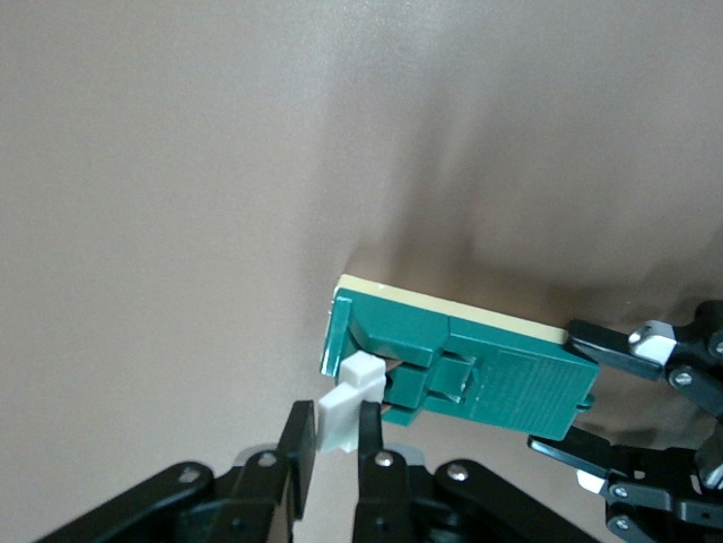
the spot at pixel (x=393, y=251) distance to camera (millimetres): 202
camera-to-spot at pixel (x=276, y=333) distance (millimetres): 227
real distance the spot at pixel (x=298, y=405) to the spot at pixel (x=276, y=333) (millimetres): 76
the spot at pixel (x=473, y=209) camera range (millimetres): 190
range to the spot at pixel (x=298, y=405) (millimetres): 156
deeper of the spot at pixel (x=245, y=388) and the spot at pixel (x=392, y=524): spot at pixel (x=245, y=388)
